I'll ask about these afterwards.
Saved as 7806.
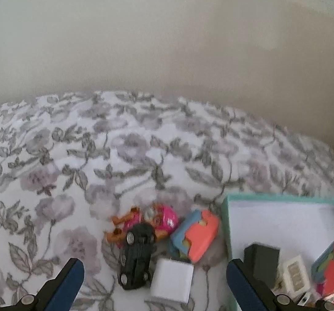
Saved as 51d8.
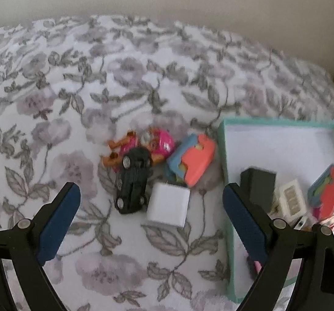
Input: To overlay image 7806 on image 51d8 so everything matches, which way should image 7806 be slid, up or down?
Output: up
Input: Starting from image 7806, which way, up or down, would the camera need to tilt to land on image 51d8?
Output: down
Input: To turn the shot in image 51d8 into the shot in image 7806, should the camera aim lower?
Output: no
